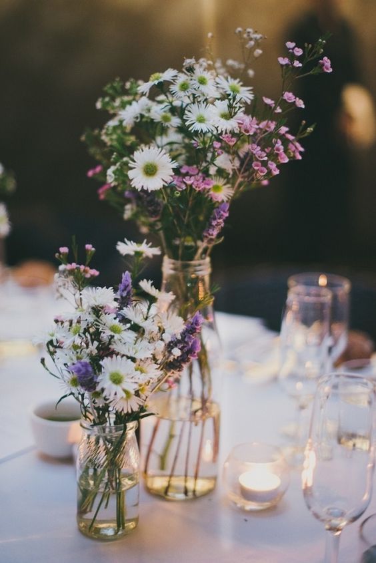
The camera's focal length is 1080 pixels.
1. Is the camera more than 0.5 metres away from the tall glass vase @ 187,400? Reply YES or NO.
YES
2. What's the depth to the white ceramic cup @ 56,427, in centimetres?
107.3
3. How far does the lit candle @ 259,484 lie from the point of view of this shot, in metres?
1.009
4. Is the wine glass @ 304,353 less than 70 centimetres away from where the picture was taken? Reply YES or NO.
NO
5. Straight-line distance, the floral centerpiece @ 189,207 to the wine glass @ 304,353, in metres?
0.254
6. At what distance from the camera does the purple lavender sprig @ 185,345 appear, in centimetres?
91.5
